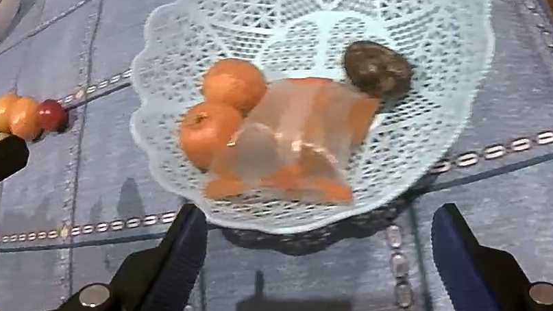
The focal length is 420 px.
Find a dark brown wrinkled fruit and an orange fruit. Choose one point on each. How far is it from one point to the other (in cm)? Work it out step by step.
Dark brown wrinkled fruit: pixel (379, 72), depth ≈ 22.3 cm
Orange fruit: pixel (207, 127), depth ≈ 22.0 cm
Gap in the image plane ≈ 9.6 cm
Depth gap = 22.3 − 22.0 = 0.3 cm
Total distance = √(gap in the image plane² + depth gap²) = √(9.6² + 0.3²) = 9.6 cm
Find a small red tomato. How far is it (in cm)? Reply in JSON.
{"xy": [51, 115], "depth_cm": 32.2}
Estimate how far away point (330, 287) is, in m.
0.211
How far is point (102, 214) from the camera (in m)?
0.279
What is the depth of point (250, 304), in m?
0.217
